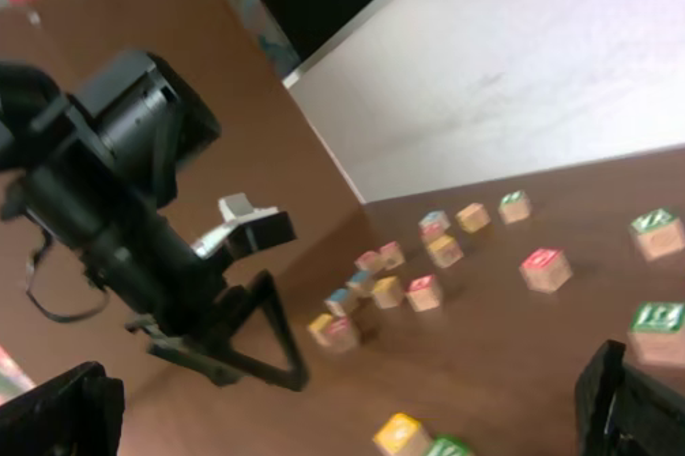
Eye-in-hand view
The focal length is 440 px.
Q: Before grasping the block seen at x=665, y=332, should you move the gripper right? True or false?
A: true
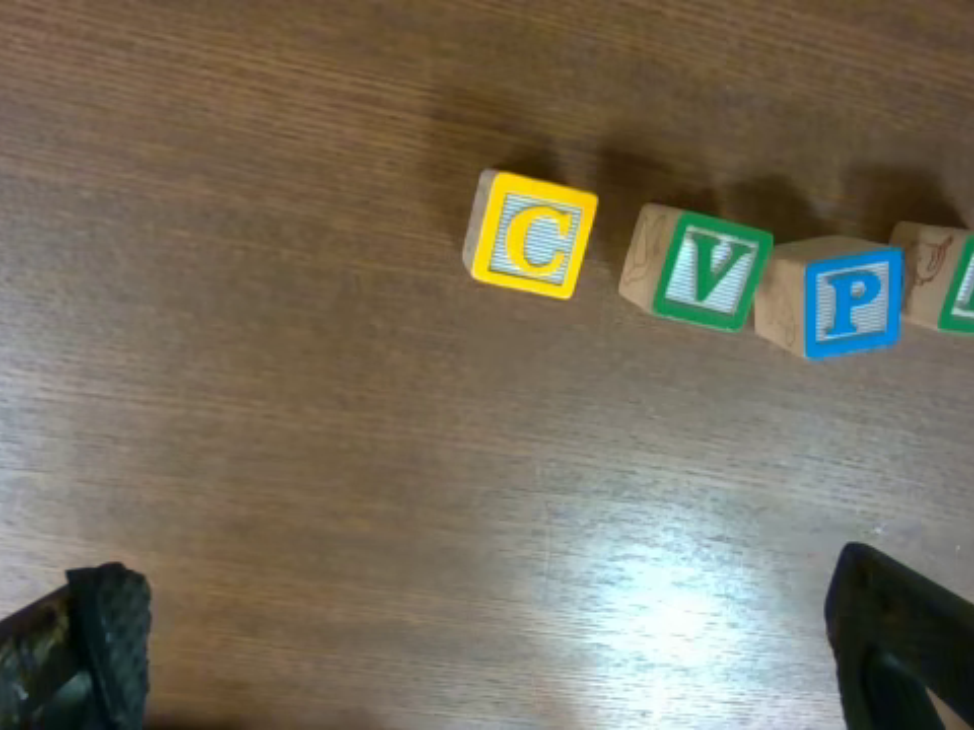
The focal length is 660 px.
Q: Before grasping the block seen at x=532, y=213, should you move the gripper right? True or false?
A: true
